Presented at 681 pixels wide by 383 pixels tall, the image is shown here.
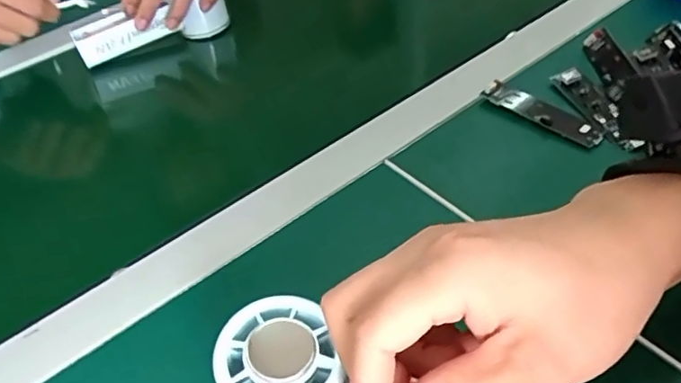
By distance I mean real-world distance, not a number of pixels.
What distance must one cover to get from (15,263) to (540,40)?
1.164m

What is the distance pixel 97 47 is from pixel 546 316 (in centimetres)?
45.8

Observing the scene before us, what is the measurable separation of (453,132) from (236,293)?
20.2cm

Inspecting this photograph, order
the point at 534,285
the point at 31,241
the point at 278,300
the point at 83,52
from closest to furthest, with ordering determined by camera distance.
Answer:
1. the point at 534,285
2. the point at 278,300
3. the point at 83,52
4. the point at 31,241

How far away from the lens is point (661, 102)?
23.0 centimetres

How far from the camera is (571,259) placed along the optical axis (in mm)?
209

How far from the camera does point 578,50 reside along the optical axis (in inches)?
19.30

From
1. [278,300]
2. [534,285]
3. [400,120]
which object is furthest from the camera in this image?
[400,120]

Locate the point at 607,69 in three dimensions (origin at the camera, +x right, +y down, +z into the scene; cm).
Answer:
(21.2, -9.7, 45.5)

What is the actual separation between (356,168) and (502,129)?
0.372 feet

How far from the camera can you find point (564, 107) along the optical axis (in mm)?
433

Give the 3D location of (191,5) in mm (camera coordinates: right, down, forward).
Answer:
(-137, -171, 509)

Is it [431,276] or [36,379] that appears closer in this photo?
[431,276]

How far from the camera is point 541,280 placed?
0.205 metres

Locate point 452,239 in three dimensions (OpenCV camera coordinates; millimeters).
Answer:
(41, 18, 209)

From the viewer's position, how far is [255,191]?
392 mm

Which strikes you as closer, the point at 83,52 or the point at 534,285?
the point at 534,285

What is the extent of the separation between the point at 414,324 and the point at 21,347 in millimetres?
242

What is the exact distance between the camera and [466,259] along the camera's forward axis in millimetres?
203

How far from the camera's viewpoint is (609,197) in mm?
246

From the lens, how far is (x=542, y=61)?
480 millimetres

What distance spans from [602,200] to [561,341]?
7.3 centimetres

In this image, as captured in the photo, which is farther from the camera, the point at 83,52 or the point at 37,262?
the point at 37,262
